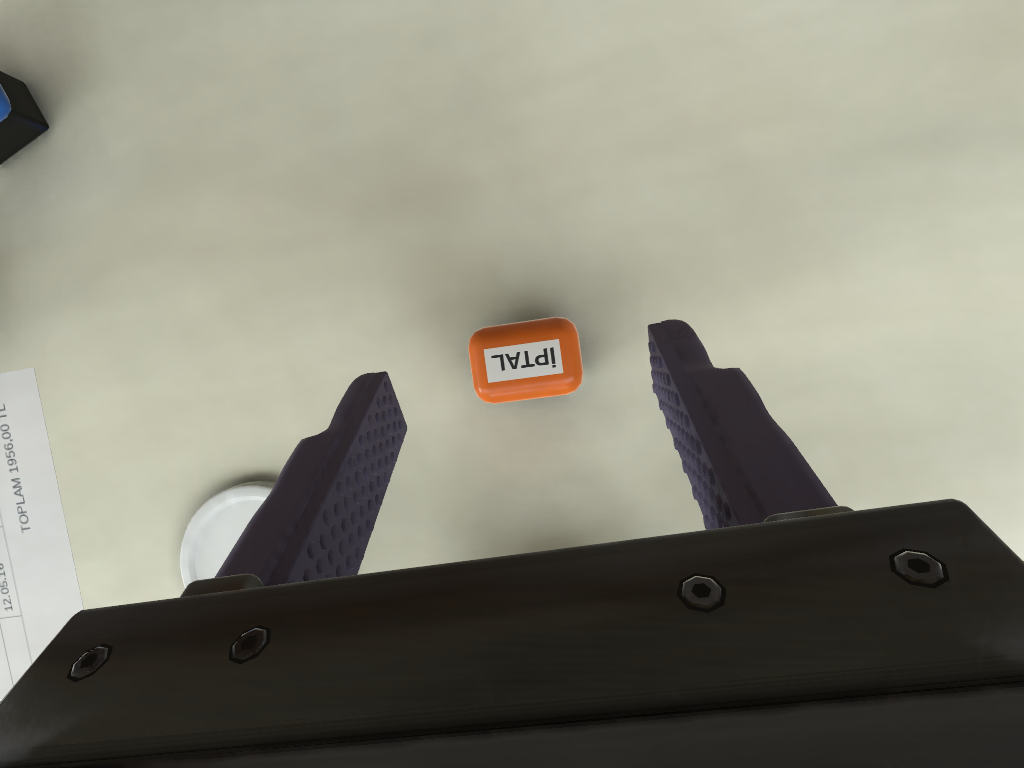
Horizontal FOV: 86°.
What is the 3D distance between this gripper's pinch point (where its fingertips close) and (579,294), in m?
0.10

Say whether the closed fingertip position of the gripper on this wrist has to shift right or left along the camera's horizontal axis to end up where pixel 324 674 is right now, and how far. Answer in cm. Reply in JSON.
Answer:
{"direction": "left", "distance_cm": 2.2}

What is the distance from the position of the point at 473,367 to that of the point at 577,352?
0.122 ft

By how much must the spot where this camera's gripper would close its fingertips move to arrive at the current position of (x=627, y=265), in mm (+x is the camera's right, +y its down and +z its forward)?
(47, -49, 80)

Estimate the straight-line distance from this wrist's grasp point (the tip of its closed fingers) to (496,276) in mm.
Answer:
99

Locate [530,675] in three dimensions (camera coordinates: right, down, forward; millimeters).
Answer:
(2, 28, 52)

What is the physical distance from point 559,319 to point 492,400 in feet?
0.12

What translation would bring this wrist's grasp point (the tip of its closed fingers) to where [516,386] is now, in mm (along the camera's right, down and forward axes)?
(-1, 2, 39)

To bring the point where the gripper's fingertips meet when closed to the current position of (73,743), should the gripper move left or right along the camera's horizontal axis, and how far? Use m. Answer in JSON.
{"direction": "left", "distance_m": 0.047}

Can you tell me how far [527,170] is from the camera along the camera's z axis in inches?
9.27

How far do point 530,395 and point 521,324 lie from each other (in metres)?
0.03

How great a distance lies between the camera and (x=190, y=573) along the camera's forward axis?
0.842 feet

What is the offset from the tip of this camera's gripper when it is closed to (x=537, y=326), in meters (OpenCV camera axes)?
(0.007, -0.019, 0.038)

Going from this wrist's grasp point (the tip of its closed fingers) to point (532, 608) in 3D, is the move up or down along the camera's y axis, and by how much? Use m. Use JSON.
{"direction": "down", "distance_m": 0.026}

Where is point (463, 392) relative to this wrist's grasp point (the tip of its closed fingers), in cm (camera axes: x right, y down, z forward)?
(-2.4, 0.5, 9.2)

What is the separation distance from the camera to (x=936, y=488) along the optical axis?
224 millimetres

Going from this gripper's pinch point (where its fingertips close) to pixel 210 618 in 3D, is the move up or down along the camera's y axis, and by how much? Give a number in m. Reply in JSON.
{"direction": "down", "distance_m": 0.030}

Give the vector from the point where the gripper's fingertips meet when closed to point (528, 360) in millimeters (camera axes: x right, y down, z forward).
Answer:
(3, -7, 37)

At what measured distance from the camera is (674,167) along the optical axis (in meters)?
0.23

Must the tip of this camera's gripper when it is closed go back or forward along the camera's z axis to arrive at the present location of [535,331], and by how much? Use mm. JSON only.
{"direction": "forward", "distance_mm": 37}
